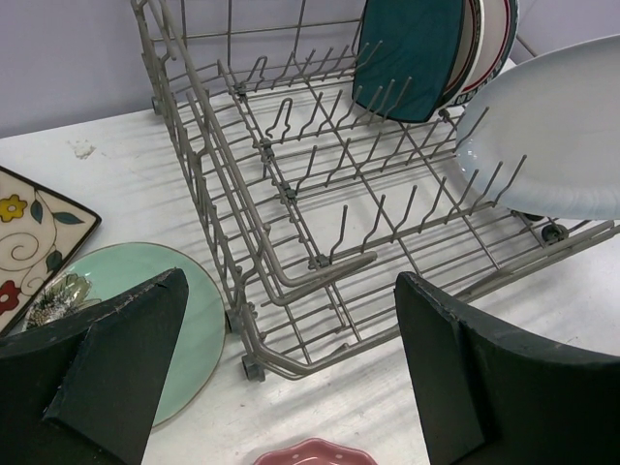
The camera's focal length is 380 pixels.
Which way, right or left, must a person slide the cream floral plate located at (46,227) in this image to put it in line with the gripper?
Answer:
right
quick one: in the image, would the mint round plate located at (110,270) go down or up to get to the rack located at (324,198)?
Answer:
up
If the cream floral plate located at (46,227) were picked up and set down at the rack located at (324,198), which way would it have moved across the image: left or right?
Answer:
right
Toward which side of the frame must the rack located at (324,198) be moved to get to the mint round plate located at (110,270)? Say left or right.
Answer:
left
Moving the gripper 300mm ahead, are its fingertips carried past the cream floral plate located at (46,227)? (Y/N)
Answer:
Y
